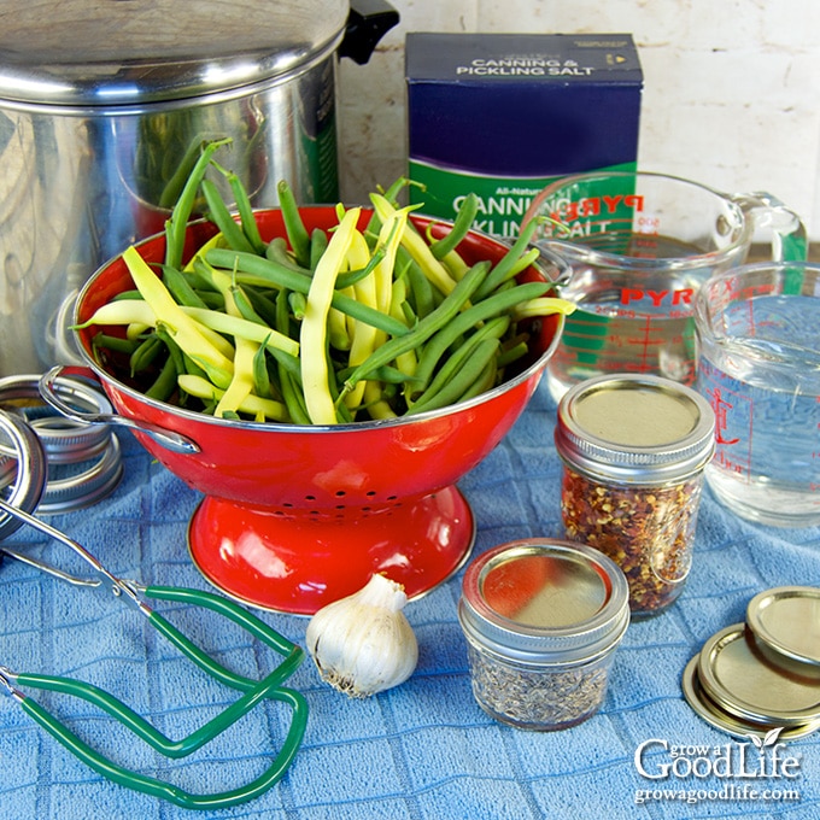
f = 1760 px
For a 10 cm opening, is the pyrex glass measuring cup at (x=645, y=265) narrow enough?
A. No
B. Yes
A
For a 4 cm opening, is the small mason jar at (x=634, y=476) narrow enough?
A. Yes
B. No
B
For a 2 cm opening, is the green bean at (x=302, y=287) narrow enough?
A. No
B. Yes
B
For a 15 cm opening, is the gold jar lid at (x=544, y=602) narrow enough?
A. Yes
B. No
A
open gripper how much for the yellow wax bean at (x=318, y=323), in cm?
1.1 cm
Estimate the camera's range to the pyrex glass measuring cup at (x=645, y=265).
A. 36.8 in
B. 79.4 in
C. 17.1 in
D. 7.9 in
A
